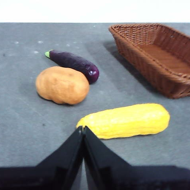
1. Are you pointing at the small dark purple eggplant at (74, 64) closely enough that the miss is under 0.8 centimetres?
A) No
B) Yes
A) No
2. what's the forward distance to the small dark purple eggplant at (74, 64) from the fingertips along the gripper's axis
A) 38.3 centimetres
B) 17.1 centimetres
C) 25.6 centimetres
C) 25.6 centimetres
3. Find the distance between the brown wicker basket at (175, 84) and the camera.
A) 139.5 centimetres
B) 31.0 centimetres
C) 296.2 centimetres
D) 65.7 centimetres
B) 31.0 centimetres
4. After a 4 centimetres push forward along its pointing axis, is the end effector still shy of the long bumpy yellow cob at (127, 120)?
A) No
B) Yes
B) Yes
